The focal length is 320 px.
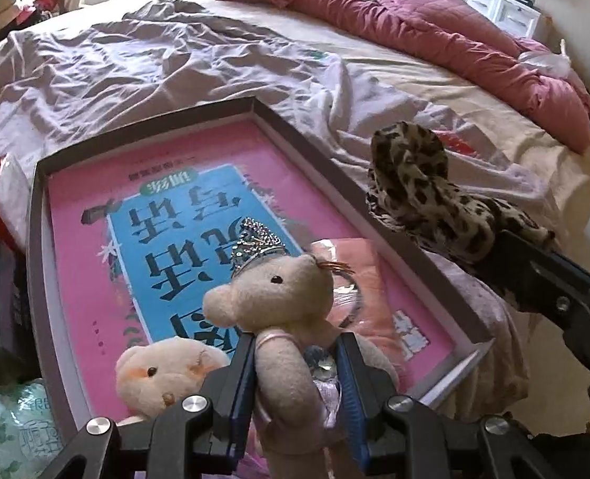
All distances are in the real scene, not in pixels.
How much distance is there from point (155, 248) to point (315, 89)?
0.956 ft

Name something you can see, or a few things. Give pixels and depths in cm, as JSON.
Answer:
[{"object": "shallow grey box", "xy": [39, 228], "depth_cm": 18.4}, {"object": "red quilt", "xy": [413, 12], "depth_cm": 61.1}, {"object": "cloth", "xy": [429, 191], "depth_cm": 9.3}, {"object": "rumpled lilac sheet", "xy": [134, 65], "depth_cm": 43.8}, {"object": "beige plush bear", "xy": [287, 307], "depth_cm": 11.6}]

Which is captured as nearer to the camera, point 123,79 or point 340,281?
point 340,281

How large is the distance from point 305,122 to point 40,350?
31.0cm

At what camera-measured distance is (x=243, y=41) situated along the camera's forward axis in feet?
1.764

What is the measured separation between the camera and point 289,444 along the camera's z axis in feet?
0.289

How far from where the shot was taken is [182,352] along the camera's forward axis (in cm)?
13.1

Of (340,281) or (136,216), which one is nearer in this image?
(340,281)

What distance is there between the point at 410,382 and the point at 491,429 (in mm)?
113

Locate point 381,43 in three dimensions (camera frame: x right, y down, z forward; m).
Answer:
(0.206, -0.478, 0.660)

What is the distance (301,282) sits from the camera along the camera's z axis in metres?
0.120

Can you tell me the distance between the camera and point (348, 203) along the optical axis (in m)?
0.239

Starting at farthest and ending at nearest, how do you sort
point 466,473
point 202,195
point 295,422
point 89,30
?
point 89,30 → point 202,195 → point 295,422 → point 466,473

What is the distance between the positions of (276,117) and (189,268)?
164mm

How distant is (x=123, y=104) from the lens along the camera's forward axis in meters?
0.308

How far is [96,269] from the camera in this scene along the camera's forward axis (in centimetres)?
18.8

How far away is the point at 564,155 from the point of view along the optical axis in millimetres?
449

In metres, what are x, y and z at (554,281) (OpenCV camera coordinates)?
(0.082, 0.012, 0.077)
